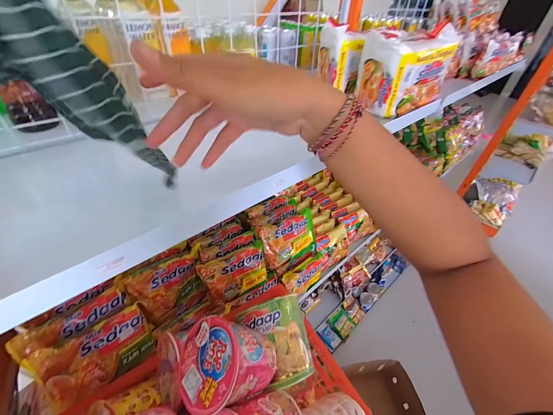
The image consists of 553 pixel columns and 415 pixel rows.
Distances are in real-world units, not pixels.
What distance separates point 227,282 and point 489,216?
90.63 inches

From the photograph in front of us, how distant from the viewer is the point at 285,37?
0.72 meters

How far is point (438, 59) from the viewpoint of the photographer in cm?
46.4

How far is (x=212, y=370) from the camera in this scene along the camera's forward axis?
27.0 centimetres

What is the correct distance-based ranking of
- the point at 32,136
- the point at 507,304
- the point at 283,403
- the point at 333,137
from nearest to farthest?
the point at 333,137, the point at 507,304, the point at 283,403, the point at 32,136

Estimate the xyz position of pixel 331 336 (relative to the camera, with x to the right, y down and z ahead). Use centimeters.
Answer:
(27.6, 65.3, 125.2)

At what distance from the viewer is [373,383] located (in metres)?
1.18

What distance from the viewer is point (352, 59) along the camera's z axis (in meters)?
0.51

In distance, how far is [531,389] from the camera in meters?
0.18

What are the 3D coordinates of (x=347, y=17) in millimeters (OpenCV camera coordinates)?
(183, -487, 635)

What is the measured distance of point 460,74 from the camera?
0.78 metres

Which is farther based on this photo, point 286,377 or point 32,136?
point 32,136

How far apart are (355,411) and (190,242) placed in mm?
399

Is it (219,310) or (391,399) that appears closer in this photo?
(219,310)

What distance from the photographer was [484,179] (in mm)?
2273

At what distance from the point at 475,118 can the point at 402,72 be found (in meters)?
0.96

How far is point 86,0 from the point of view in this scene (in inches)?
19.49

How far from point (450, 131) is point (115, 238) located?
1.24 metres

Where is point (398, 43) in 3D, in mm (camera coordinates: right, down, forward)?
(203, -272, 411)

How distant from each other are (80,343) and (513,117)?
2460 millimetres

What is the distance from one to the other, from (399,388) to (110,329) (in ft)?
4.16

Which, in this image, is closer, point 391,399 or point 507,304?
point 507,304

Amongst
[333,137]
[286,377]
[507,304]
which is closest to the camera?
[333,137]
